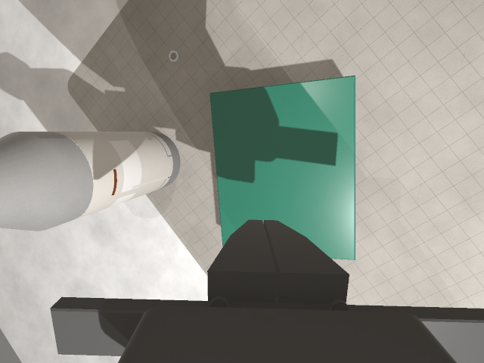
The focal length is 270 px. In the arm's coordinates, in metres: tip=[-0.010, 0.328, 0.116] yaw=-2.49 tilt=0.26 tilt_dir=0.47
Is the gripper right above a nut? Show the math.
Nut: at (172, 54)
Going straight down, the gripper lands at: (277, 202)
Offset right in the picture ≈ -0.113 m
Offset up in the picture ≈ 0.128 m
Picture right, in the arm's axes = (cos(yaw), sin(yaw)) = (cos(-2.49), sin(-2.49)) = (-0.795, -0.606)
Picture up, in the arm's axes = (-sin(yaw), cos(yaw)) = (0.606, -0.795)
Move = offset right * picture right + offset up * picture up = -0.113 * (-0.795, -0.606) + 0.128 * (0.606, -0.795) = (0.167, -0.033) m
New position = tip + move = (-0.010, 0.328) + (0.167, -0.033) = (0.157, 0.295) m
Distance to move = sqrt(0.167^2 + (-0.033)^2) = 0.170 m
Lined up (within 0.02 m)? 0.170 >= 0.02, so no
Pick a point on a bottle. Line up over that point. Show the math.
Bottle: at (79, 173)
Going straight down, the gripper lands at: (277, 202)
Offset right in the picture ≈ -0.110 m
Offset up in the picture ≈ 0.029 m
Picture right, in the arm's axes = (cos(yaw), sin(yaw)) = (cos(-2.49), sin(-2.49)) = (-0.795, -0.606)
Picture up, in the arm's axes = (-sin(yaw), cos(yaw)) = (0.606, -0.795)
Move = offset right * picture right + offset up * picture up = -0.110 * (-0.795, -0.606) + 0.029 * (0.606, -0.795) = (0.105, 0.044) m
New position = tip + move = (-0.010, 0.328) + (0.105, 0.044) = (0.095, 0.372) m
Distance to move = sqrt(0.105^2 + 0.044^2) = 0.114 m
Lined up before the move (within 0.02 m)? 0.114 >= 0.02, so no
